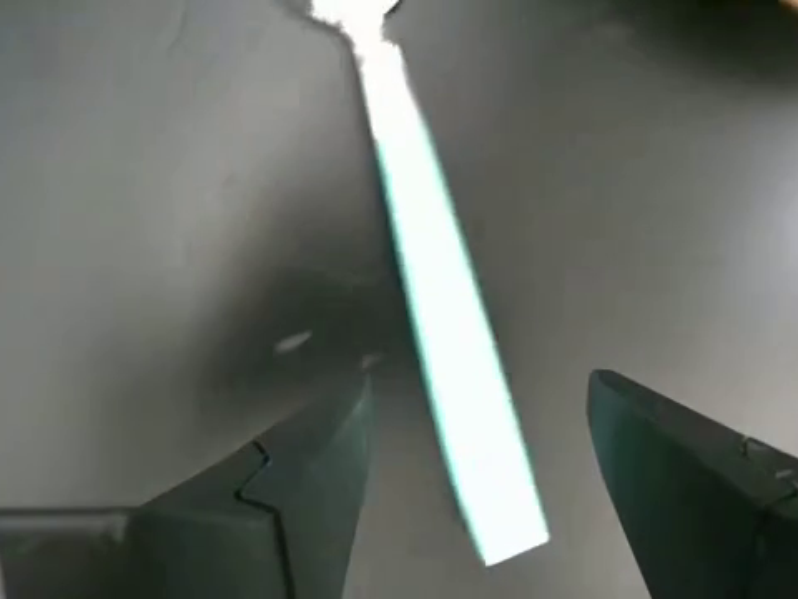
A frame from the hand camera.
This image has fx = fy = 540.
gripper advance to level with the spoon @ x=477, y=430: 30 millimetres
